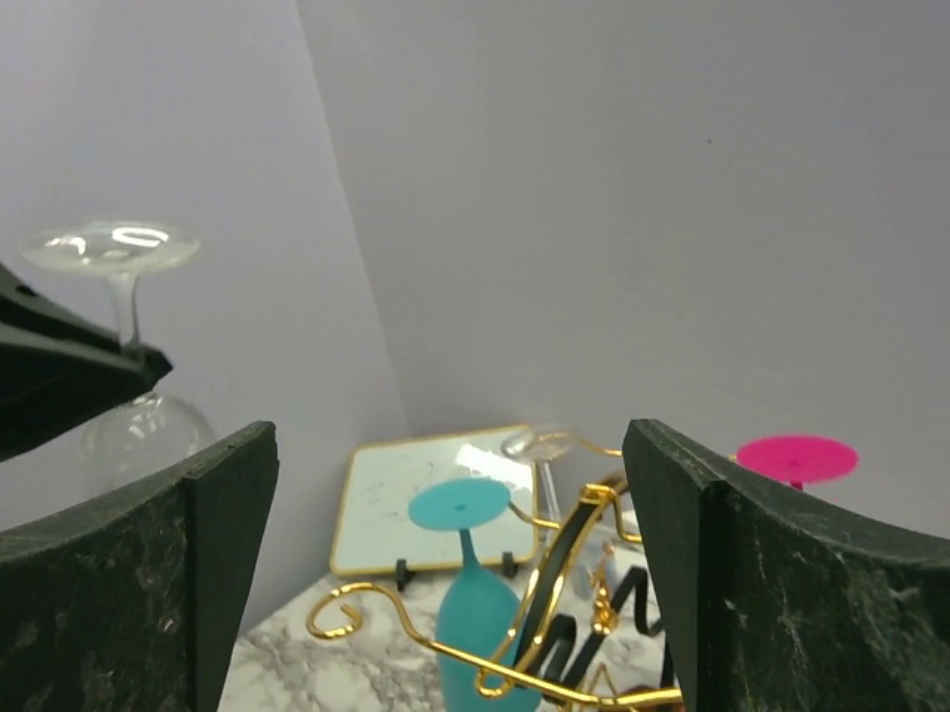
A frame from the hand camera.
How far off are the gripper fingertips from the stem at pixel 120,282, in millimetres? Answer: 191 millimetres
